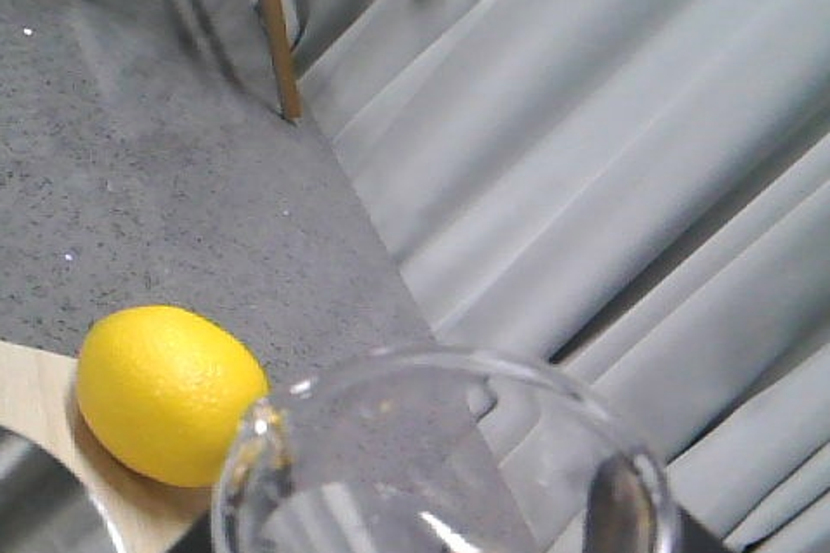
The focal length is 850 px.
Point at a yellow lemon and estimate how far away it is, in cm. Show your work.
Pixel: (167, 383)
Endpoints: (119, 459), (204, 318)
Apparent size = √((204 - 119)² + (459 - 318)²) = 165 px
Physical size ≈ 6.5 cm
Depth = focal length × physical size / apparent size = 850 × 6.5 / 165 = 33.5 cm
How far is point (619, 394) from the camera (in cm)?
62.2
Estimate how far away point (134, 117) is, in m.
0.623
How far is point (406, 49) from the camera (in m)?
0.869
